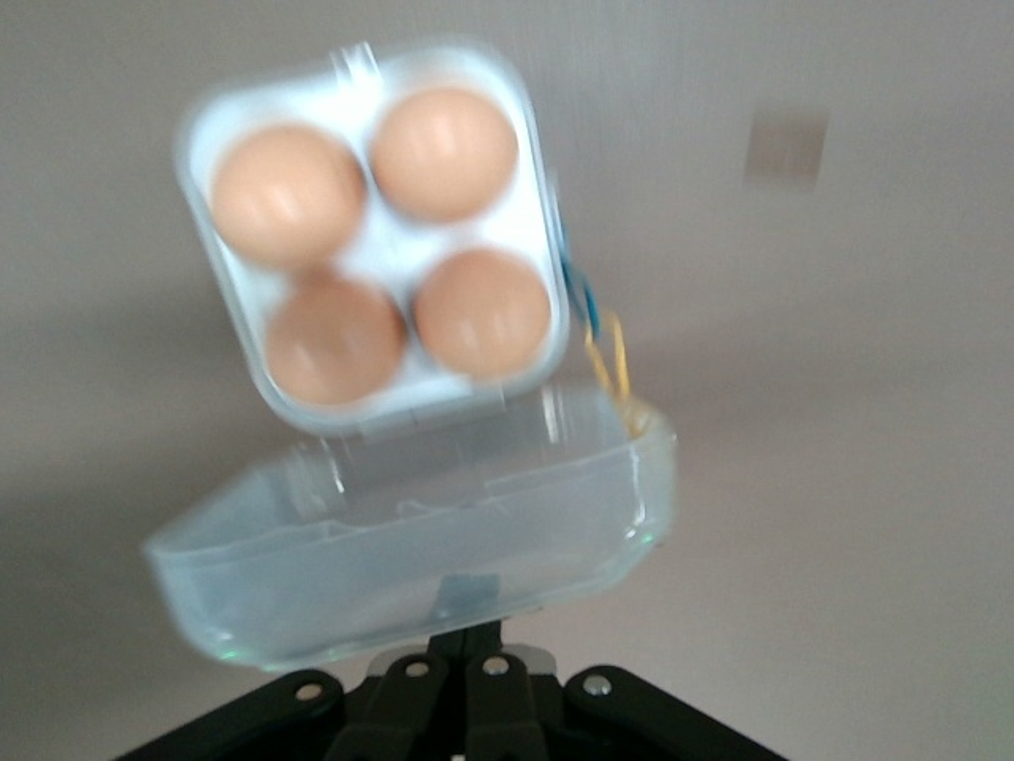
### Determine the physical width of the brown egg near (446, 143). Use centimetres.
Around 4.0 cm.

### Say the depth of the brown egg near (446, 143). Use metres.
Around 0.165 m.

